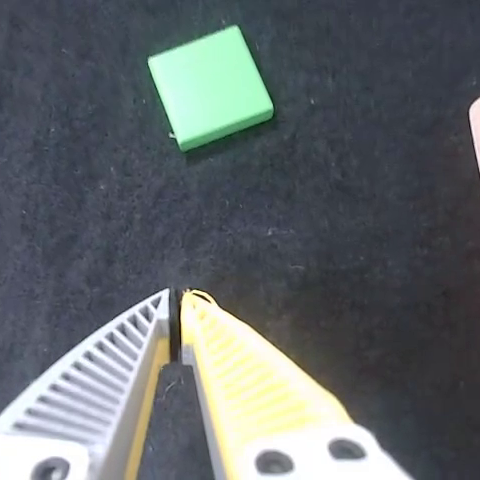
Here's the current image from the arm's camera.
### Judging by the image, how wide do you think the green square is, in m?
approx. 0.035 meters

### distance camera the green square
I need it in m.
approx. 0.157 meters

